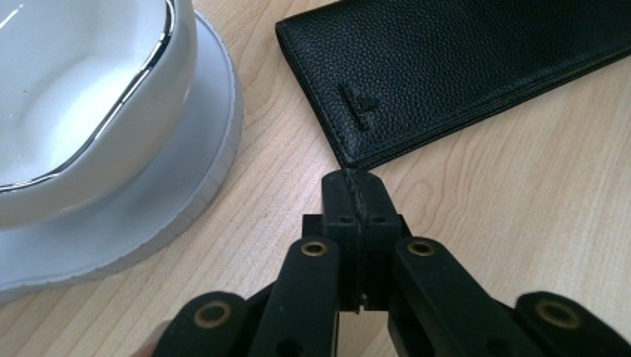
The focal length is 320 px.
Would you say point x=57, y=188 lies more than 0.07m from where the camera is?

Yes.

